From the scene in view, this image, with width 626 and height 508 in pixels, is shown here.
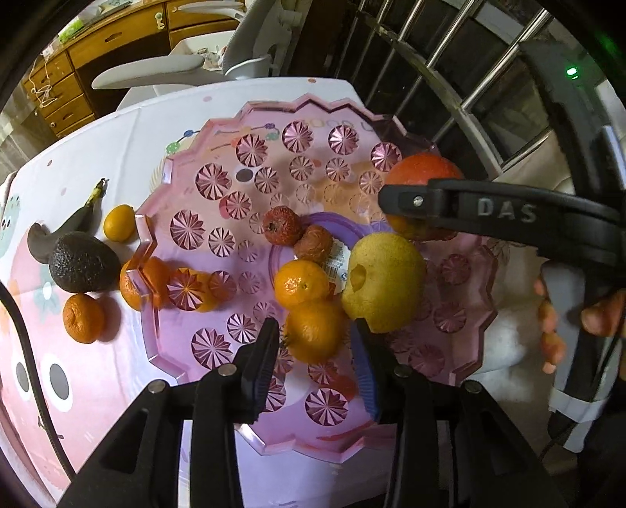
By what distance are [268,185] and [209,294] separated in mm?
105

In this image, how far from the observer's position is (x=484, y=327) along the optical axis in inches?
6.01

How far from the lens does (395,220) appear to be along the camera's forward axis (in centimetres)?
14.6

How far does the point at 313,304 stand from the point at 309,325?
0.017 m

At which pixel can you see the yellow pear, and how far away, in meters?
(384,281), 0.148 meters

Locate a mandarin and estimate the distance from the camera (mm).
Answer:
[313, 332], 152 mm

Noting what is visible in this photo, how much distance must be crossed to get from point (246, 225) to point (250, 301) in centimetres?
6.3

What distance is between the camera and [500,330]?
0.583 ft

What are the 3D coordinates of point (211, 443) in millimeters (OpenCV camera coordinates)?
(-26, 46, 45)

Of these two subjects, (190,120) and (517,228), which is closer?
(517,228)

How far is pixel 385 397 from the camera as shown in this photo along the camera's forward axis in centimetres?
6.8

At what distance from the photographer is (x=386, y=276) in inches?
5.82

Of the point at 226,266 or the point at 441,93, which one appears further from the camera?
the point at 441,93

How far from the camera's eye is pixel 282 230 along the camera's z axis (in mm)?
184

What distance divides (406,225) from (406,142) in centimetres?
11.0

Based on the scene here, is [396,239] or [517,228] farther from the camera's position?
[396,239]

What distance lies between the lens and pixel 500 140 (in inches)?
9.09

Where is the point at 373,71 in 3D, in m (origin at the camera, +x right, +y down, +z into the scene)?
(0.149, -0.469, 0.428)

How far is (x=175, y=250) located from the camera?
14.4 cm
